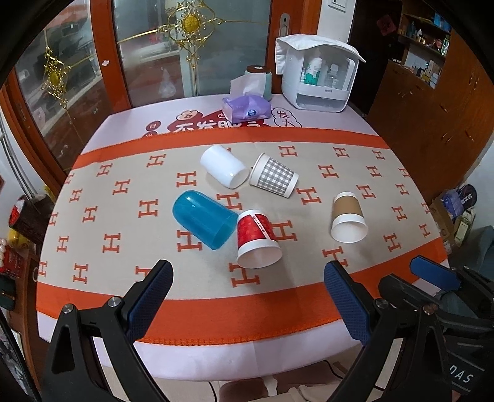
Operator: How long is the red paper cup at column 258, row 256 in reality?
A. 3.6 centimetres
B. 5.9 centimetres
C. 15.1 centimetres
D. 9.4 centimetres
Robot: D
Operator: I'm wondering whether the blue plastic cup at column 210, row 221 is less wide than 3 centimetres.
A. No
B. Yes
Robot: A
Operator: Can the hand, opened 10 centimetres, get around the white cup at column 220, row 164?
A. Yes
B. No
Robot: A
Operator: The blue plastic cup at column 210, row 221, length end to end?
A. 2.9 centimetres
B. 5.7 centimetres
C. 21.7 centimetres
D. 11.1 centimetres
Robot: D
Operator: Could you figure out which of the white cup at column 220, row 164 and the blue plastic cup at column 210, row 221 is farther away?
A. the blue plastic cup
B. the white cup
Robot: B
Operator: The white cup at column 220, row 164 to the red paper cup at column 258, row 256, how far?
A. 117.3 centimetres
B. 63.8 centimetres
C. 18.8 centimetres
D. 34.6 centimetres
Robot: C
